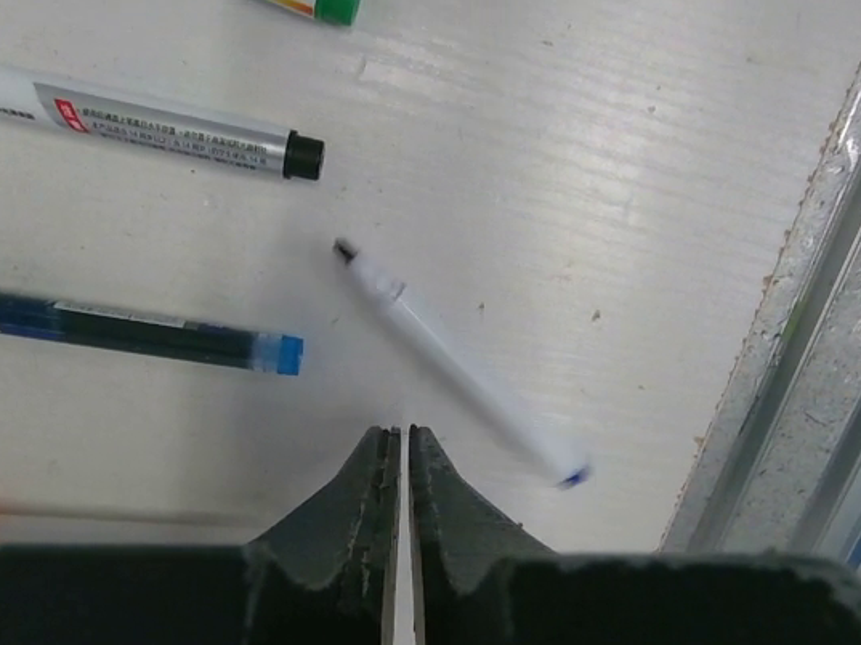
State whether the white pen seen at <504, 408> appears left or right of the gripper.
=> Right.
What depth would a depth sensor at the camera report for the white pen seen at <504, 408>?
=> 16 centimetres.
